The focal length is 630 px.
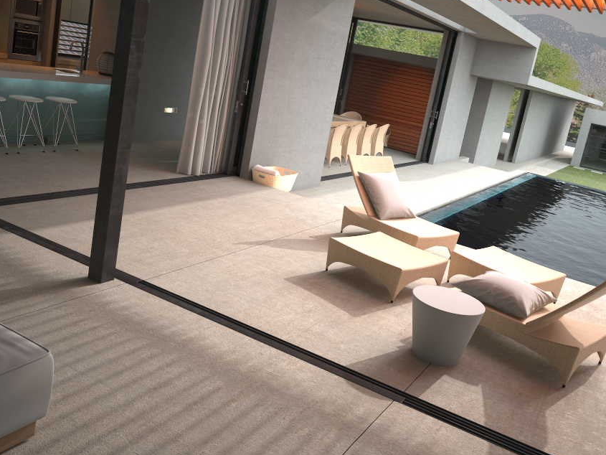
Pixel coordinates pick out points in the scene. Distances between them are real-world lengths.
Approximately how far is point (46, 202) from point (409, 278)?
3.37 m

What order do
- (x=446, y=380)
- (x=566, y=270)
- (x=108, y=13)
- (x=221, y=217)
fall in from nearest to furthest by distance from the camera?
(x=446, y=380)
(x=221, y=217)
(x=566, y=270)
(x=108, y=13)

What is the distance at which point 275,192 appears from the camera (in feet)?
26.3

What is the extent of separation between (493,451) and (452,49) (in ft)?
44.0

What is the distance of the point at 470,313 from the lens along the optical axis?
3.96 meters

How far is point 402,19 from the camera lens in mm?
14760

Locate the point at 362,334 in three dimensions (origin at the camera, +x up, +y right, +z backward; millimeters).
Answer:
(-721, 405, -4344)

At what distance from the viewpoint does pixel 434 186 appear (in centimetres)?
1256

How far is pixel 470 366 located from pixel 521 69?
43.3 feet

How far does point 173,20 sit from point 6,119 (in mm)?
2988

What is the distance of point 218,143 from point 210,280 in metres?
3.84

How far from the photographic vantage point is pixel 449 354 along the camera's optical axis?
13.3ft

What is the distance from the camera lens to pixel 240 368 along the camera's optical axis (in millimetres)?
3558

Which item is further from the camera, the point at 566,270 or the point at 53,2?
the point at 53,2

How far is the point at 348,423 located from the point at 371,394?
361mm

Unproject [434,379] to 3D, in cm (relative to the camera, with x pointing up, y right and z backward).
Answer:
(-92, 80, -389)

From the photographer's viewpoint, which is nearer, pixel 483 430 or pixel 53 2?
pixel 483 430

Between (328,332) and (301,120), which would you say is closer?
(328,332)

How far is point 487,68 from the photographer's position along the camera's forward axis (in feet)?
52.5

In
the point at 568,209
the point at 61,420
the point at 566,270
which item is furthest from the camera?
the point at 568,209

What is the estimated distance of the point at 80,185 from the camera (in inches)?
259

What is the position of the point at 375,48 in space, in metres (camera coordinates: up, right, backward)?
(5.00, 2.02, -17.40)

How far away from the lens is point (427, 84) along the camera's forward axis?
1993 centimetres
